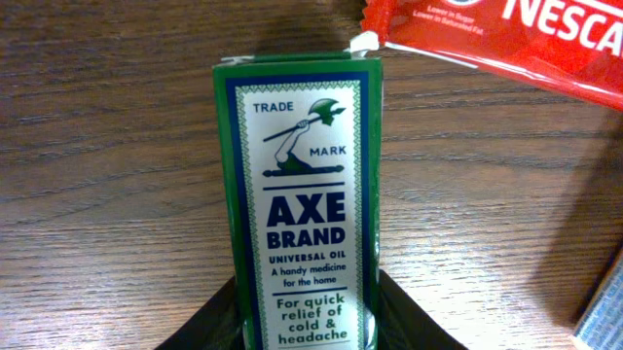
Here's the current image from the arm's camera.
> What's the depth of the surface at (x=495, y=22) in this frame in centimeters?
7.6
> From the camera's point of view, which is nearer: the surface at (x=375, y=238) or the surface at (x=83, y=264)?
surface at (x=375, y=238)
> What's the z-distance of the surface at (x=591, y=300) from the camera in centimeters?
11.1
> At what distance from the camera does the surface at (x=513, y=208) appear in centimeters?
10.0
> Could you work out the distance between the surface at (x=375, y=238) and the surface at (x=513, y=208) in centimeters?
5.9
